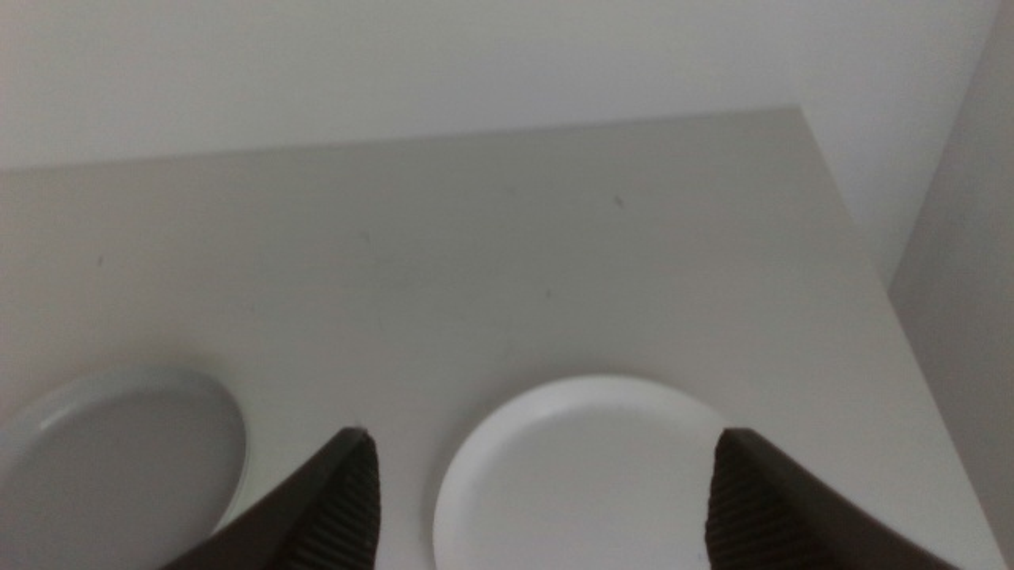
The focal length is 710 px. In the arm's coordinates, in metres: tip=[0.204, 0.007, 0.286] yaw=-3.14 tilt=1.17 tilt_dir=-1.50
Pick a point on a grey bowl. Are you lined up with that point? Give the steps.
Grey bowl: pixel (110, 459)
Going straight down, the gripper lands: below the picture
Gap right in the picture ≈ -0.294 m
Gap up in the picture ≈ 0.186 m
Picture right, in the arm's axes = (cos(yaw), sin(yaw)) = (cos(-3.14), sin(-3.14)) = (-1.000, -0.002)
Picture up, in the arm's axes = (-sin(yaw), cos(yaw)) = (0.002, -1.000)
Move = gap right × picture right + gap up × picture up = -0.294 × (-1.000, -0.002) + 0.186 × (0.002, -1.000) = (0.294, -0.185) m
New position = tip + move = (0.204, 0.007) + (0.294, -0.185) = (0.498, -0.178) m
Length of the move = √(0.294² + (-0.185)²) = 0.347 m
Lined up (within 0.02 m)? 0.347 ≥ 0.02, so no
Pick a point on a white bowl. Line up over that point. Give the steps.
White bowl: pixel (572, 474)
Going straight down, the gripper lands: below the picture
Gap right in the picture ≈ -0.007 m
Gap up in the picture ≈ 0.160 m
Picture right, in the arm's axes = (cos(yaw), sin(yaw)) = (cos(-3.14), sin(-3.14)) = (-1.000, -0.002)
Picture up, in the arm's axes = (-sin(yaw), cos(yaw)) = (0.002, -1.000)
Move = gap right × picture right + gap up × picture up = -0.007 × (-1.000, -0.002) + 0.160 × (0.002, -1.000) = (0.007, -0.160) m
New position = tip + move = (0.204, 0.007) + (0.007, -0.160) = (0.211, -0.153) m
Length of the move = √(0.007² + (-0.160)²) = 0.160 m
Lined up before moving (within 0.02 m)? 0.160 ≥ 0.02, so no
